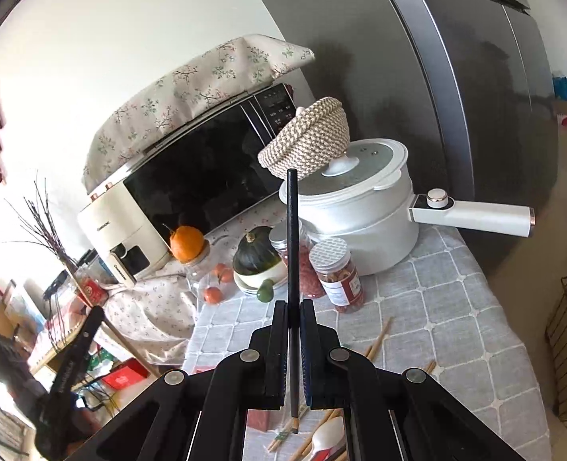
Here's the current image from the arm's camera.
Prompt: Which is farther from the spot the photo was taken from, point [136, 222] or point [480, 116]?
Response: point [136, 222]

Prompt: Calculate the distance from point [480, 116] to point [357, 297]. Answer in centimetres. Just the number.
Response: 40.8

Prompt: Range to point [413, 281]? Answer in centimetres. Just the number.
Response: 35.6

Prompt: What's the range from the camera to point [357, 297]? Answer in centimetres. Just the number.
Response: 36.1

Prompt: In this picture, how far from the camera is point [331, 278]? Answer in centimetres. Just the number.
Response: 34.0

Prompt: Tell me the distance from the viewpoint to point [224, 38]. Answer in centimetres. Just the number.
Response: 66.6

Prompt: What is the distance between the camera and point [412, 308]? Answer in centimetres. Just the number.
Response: 32.4

